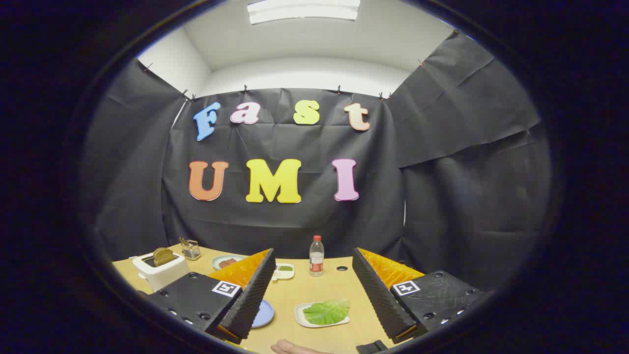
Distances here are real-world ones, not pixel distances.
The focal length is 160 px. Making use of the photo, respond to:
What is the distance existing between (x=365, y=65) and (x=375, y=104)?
2.504 feet

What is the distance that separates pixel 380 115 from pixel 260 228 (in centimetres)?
130.0

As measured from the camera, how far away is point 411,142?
2.974ft

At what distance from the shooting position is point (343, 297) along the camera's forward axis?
0.402 m

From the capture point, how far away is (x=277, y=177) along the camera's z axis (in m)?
0.985

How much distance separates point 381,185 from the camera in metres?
1.016

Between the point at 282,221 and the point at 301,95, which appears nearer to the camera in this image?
the point at 282,221

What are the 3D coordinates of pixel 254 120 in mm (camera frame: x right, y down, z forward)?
(-474, -503, 1022)

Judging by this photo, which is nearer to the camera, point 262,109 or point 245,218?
point 245,218

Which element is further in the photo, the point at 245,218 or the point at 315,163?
the point at 315,163

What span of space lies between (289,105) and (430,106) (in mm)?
1009

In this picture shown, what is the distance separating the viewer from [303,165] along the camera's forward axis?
1024 mm

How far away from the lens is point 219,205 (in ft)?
2.878

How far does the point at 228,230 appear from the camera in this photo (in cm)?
85.1

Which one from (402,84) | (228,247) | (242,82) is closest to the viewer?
(228,247)

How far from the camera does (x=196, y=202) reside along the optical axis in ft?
2.730

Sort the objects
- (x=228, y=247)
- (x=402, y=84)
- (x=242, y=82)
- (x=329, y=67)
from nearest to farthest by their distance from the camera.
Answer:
1. (x=228, y=247)
2. (x=402, y=84)
3. (x=242, y=82)
4. (x=329, y=67)

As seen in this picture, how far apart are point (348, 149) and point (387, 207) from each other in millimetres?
530

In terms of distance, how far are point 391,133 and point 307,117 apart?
0.656 meters

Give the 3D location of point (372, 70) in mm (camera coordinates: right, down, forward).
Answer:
(588, -1396, 1248)

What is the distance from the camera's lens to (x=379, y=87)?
1.210 metres

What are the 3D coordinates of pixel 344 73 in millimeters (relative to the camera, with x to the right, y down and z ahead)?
(256, -1226, 1207)

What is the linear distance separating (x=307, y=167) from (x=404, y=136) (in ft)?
2.413
